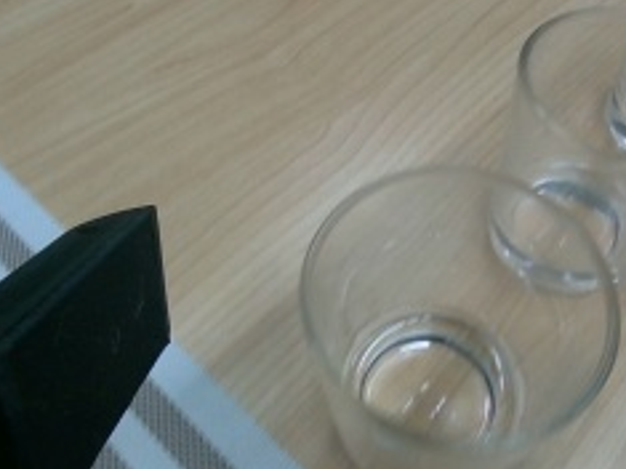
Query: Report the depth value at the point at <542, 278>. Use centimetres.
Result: 16.4 cm
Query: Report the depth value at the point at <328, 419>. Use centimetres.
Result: 20.2 cm
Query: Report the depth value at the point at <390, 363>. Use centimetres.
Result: 20.9 cm
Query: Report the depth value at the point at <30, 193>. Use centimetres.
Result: 26.9 cm
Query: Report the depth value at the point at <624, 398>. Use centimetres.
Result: 19.6 cm
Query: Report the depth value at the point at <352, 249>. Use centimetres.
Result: 16.4 cm
